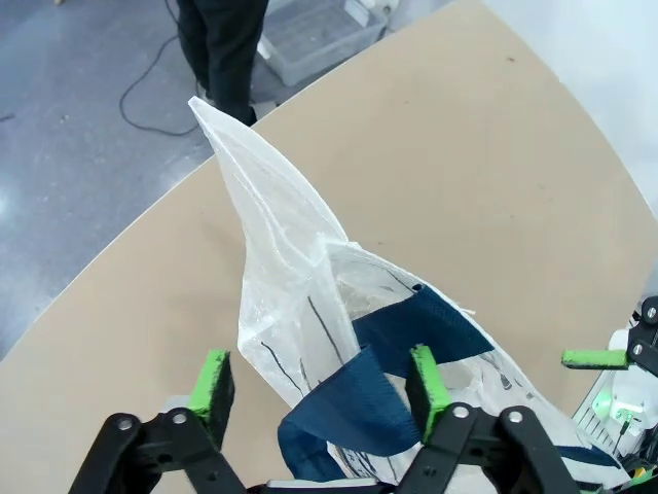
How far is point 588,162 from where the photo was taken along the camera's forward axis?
0.494m

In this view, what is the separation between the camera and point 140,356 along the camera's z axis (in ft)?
1.217

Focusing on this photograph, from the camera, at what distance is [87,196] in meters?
1.233

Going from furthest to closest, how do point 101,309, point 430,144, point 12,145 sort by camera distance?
point 12,145, point 430,144, point 101,309

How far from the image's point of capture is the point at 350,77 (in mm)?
455

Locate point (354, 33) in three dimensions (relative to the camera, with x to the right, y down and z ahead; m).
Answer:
(0.141, -0.966, 1.428)

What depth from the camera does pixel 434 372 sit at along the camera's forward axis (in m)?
0.125

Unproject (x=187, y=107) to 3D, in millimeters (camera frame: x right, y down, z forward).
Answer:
(-534, -586, 1339)

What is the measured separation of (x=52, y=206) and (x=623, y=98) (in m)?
2.008

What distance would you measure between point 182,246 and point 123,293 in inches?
3.47

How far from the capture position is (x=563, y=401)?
422 millimetres

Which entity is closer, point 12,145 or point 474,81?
point 474,81

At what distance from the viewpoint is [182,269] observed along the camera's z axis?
1.287 ft

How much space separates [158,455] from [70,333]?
1.229 ft

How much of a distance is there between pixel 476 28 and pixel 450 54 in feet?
0.322

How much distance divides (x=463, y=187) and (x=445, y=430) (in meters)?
0.410

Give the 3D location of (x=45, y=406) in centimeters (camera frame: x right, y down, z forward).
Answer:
(-34.1, 18.6, 34.2)

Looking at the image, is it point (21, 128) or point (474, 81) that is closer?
point (474, 81)

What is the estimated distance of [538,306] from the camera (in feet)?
1.447

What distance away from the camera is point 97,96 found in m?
1.299

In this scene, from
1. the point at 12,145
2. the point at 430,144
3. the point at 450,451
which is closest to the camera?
the point at 450,451

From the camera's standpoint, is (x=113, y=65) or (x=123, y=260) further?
(x=113, y=65)

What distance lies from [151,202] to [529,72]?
4.059 ft
